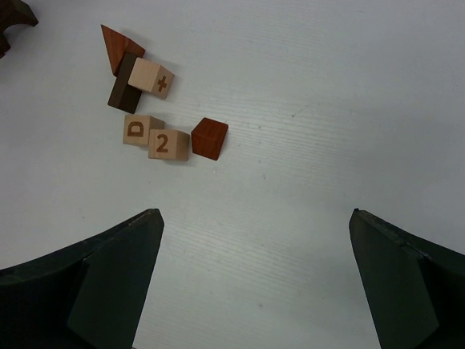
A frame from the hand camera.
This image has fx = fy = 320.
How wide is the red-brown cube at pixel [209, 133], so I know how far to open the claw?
Something like 0.03 metres.
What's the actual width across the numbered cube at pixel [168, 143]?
Looks like 0.04 metres.
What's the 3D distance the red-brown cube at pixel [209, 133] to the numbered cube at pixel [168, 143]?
About 0.04 metres.
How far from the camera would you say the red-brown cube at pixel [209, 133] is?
Its depth is about 0.32 metres.
